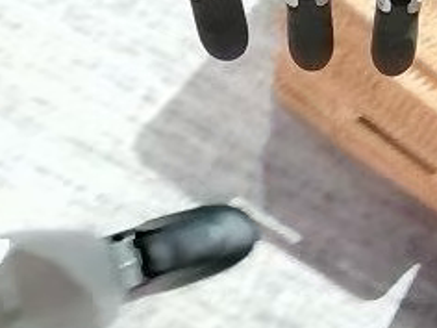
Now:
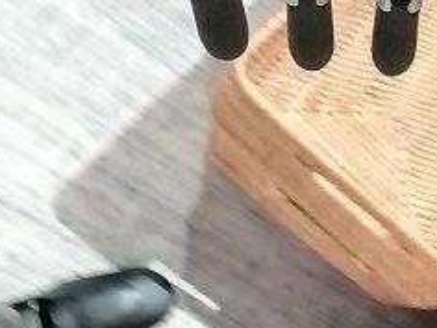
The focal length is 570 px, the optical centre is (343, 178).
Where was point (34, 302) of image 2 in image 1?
[130, 234]
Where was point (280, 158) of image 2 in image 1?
[357, 61]
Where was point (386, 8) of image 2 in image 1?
on the gripper
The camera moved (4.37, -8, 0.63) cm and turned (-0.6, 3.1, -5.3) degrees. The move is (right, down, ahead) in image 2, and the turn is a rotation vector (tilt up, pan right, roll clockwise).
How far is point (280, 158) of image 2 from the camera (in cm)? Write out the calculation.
Match in image 1: (357, 61)
Lens distortion: small
With the camera's turn undone = (357, 61) rotated by (0.6, -3.1, 5.3) degrees = (337, 55)
Shift in y = 55 - 158 = -103 px
Pixels from centre = 55 - 178 = -123 px
Depth = (focal length * move down - pixels from centre * move ahead) / shift = (570 * (-8) - (-123) * 0.63) / (-103) = (-4560 - (-77.49)) / (-103) = -4482.51 / (-103) = 43.5 cm
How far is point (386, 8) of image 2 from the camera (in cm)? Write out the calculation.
Match in image 1: it moves with the camera, so can't triangulate
Depth by eye ~ 16.1 cm
